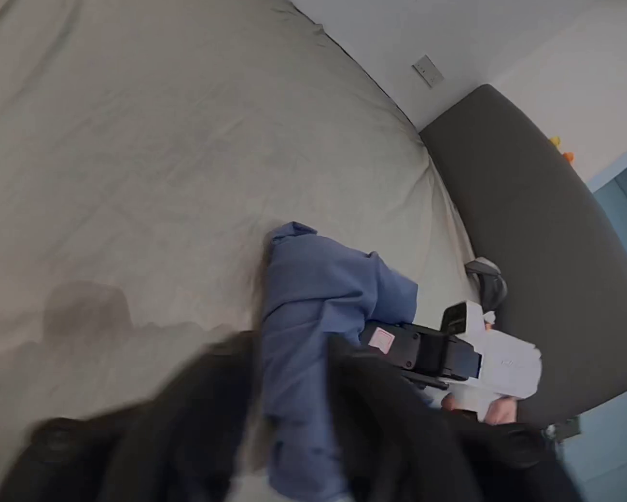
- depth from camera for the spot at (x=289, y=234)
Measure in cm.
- 24.1 cm
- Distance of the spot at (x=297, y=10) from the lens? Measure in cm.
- 87.8 cm
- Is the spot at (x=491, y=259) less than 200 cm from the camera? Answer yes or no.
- yes
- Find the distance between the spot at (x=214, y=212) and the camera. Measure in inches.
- 8.4 in
